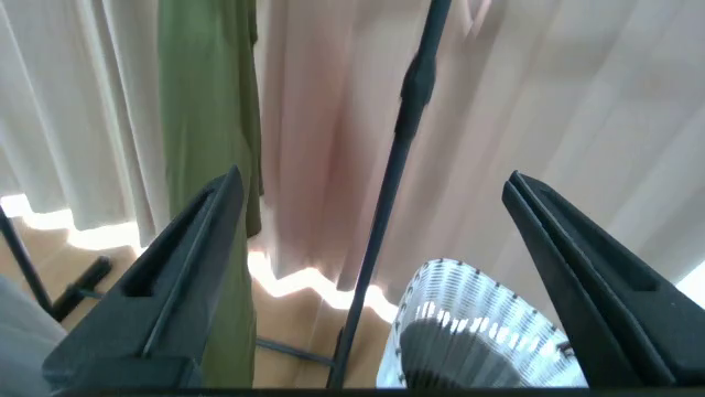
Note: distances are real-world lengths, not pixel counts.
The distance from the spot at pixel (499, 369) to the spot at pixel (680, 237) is 50cm.
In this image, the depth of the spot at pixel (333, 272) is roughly 107cm.
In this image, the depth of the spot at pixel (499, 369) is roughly 67cm.
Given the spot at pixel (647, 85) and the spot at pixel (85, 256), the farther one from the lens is the spot at pixel (85, 256).
